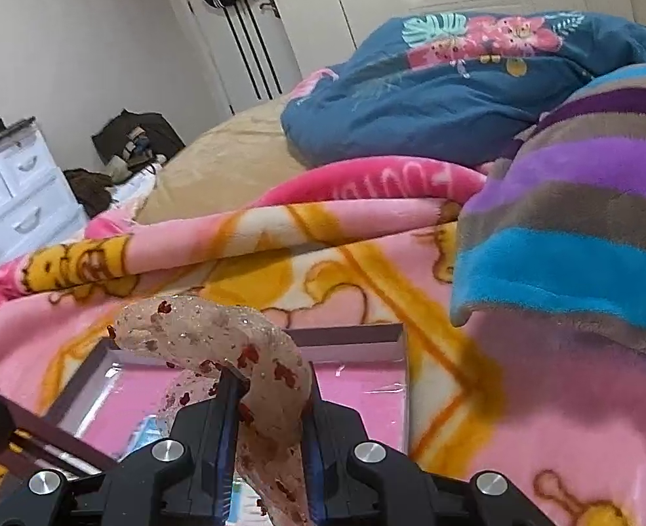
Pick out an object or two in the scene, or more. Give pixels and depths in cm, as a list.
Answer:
- sheer red-speckled scrunchie [265, 401]: 10.5 cm

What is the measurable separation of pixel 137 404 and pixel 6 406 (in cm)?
20.7

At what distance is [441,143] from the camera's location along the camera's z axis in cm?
45.3

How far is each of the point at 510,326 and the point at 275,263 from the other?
269mm

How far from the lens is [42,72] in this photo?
61.86 inches

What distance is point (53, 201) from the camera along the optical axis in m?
1.354

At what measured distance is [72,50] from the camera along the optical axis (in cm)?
176.1

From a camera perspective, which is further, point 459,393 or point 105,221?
point 105,221

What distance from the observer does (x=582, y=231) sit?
7.82 inches

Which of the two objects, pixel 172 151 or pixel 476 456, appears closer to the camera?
pixel 476 456

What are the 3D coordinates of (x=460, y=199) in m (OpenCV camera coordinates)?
(0.155, -0.070, 0.430)

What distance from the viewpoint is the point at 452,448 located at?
0.767ft

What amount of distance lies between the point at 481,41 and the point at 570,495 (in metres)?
0.485

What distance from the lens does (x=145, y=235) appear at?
481mm

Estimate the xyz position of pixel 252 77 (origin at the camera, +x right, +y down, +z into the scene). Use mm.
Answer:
(-542, -1538, 3055)

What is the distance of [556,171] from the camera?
22.1cm

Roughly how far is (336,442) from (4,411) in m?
0.156

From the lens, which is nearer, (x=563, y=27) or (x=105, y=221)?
(x=563, y=27)
